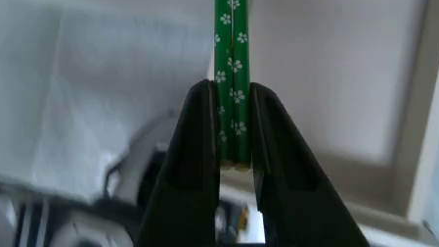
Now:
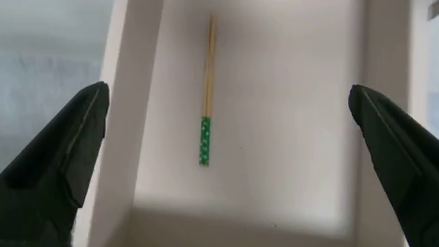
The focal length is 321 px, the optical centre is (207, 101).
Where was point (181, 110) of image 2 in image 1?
[267, 63]
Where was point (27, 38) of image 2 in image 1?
[151, 5]
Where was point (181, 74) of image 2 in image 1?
[268, 37]
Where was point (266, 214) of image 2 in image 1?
[325, 142]
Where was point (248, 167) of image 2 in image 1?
[314, 108]
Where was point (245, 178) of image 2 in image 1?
[311, 116]
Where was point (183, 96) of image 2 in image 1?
[269, 53]
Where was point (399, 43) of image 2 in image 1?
out of view
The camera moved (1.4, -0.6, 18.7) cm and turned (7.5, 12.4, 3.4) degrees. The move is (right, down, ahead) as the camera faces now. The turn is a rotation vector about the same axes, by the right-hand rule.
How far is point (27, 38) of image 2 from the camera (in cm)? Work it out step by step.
In image 1: (151, 5)
Lens distortion: small
With the camera's turn undone = (151, 5) rotated by (-7.5, -12.4, -3.4) degrees = (74, 50)
Shift in x = 74 − 27 = 47 px
Pixels from centre = 74 − 207 = -133 px
Depth = (focal length × move right − pixels from centre × move ahead) / shift = (321 × 1.4 − (-133) × 18.7) / 47 = (449.4 − (-2487.1)) / 47 = 2936.5 / 47 = 62.5 cm
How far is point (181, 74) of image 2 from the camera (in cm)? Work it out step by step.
In image 1: (268, 37)
Lens distortion: small
With the camera's turn undone = (268, 37) rotated by (-7.5, -12.4, -3.4) degrees = (195, 79)
Shift in x = 195 − 181 = 14 px
Pixels from centre = 195 − 207 = -12 px
Depth = (focal length × move right − pixels from centre × move ahead) / shift = (321 × 1.4 − (-12) × 18.7) / 14 = (449.4 − (-224.4)) / 14 = 673.8 / 14 = 48.1 cm
